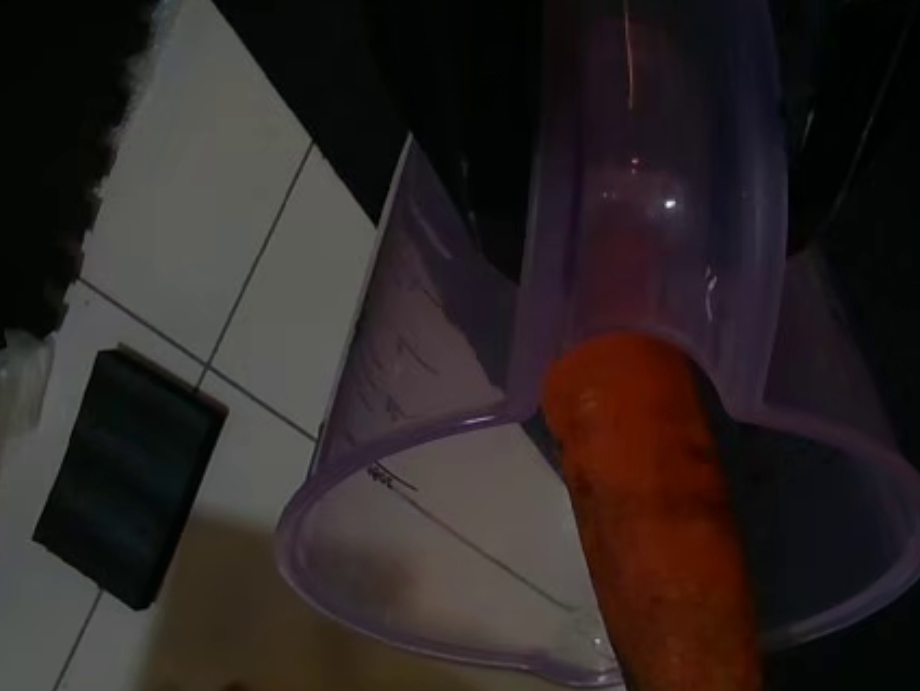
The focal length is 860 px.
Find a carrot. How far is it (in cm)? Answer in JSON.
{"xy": [667, 601], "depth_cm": 9.8}
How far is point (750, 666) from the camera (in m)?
0.102
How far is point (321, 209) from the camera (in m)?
0.793
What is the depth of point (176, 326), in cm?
84.8
